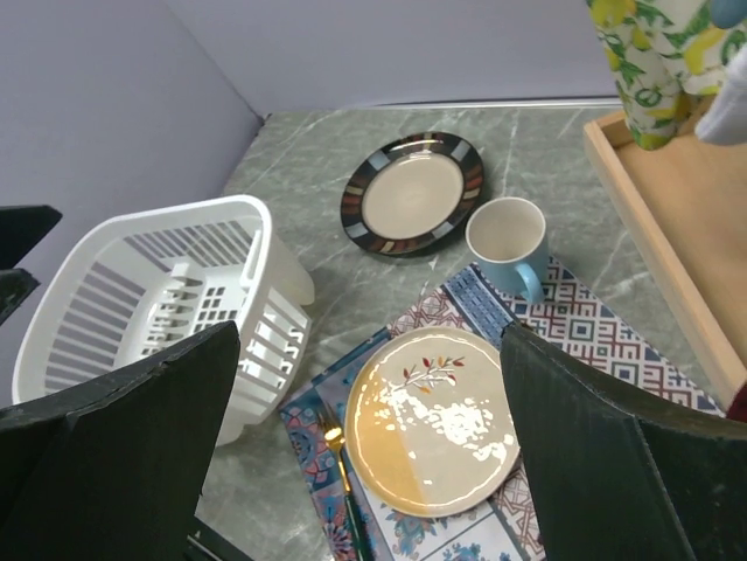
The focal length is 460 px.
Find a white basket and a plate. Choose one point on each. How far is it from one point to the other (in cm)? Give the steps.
White basket: at (152, 277), depth ≈ 79.2 cm
Plate: at (432, 444), depth ≈ 49.9 cm
Offset across the image ≈ 49.0 cm
Depth offset = 79.2 − 49.9 = 29.3 cm
Straight-line distance = √(offset across the image² + depth offset²) = √(49.0² + 29.3²) = 57.1 cm
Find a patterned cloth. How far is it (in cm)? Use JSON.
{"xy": [498, 531], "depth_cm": 43.9}
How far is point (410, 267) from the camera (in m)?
0.638
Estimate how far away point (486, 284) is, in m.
0.575
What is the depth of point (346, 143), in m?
0.829
